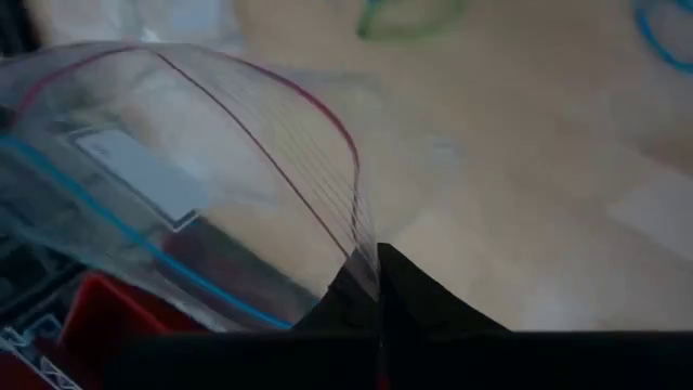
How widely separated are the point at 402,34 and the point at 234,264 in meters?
0.308

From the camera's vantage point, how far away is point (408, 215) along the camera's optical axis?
0.994 feet

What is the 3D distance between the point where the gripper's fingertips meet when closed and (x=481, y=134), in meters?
0.159

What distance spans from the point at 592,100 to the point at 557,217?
82 millimetres

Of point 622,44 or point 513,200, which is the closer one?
point 622,44

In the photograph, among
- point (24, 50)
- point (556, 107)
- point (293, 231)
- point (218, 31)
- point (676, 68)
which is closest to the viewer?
point (676, 68)

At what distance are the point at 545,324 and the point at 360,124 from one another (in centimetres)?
22.8

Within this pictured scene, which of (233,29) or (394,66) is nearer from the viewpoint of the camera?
(394,66)

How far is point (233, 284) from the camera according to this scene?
1.344ft

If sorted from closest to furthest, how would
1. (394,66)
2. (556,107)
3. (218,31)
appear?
(556,107)
(394,66)
(218,31)

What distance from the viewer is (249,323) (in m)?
0.407

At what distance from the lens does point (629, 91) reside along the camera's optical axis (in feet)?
0.599

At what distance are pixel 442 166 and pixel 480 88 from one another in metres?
0.063

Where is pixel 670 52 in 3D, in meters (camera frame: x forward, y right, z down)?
(0.167, 0.155, -0.070)

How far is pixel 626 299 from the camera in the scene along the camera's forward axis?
246 mm

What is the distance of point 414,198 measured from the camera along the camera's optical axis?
291 millimetres

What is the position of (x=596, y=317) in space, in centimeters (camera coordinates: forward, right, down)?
(26.6, 19.0, 9.2)

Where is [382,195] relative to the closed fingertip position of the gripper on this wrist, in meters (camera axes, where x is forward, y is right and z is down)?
(0.196, 0.019, -0.021)

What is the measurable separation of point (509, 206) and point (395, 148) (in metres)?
0.093

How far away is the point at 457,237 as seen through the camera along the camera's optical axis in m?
0.290

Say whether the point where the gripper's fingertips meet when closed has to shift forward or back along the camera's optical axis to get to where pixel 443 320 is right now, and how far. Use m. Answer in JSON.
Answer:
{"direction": "back", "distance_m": 0.048}

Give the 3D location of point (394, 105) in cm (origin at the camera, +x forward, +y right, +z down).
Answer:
(25.3, 3.3, -6.7)

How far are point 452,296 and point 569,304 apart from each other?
0.847 ft

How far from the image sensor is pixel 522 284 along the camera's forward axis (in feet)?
0.928

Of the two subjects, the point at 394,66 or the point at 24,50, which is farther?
the point at 24,50

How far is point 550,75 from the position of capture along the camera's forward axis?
196 millimetres

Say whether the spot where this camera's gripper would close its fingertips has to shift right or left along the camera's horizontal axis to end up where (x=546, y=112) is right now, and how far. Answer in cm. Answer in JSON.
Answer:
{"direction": "right", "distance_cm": 10.7}
